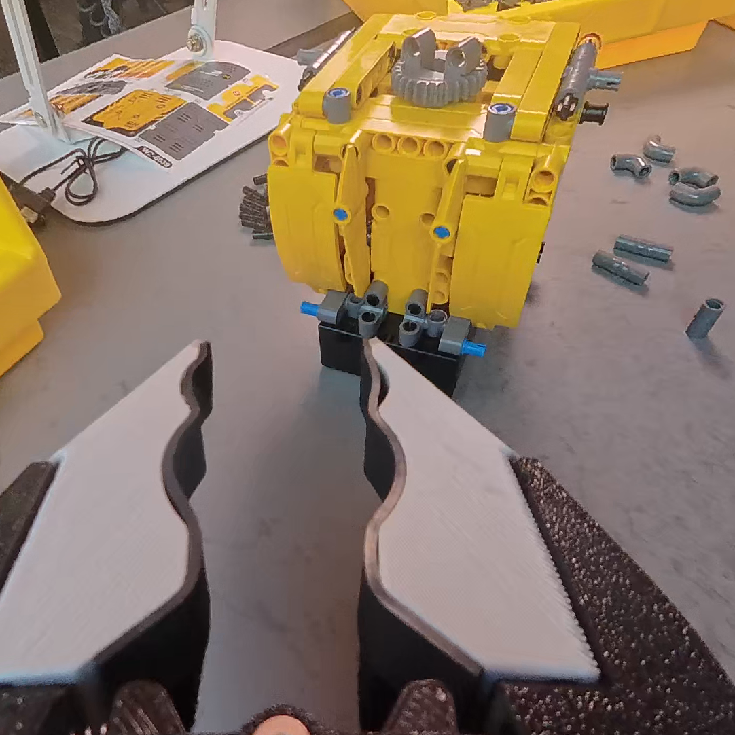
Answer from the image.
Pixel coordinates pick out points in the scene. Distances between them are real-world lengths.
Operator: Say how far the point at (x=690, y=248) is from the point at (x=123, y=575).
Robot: 30cm
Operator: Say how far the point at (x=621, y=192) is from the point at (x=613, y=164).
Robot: 2cm
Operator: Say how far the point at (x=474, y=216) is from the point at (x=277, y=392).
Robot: 11cm
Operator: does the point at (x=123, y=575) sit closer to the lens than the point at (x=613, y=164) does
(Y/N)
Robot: Y
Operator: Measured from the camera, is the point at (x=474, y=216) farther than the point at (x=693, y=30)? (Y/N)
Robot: N
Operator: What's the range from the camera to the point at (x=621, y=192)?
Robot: 32cm
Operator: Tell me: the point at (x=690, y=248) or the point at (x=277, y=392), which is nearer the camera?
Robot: the point at (x=277, y=392)
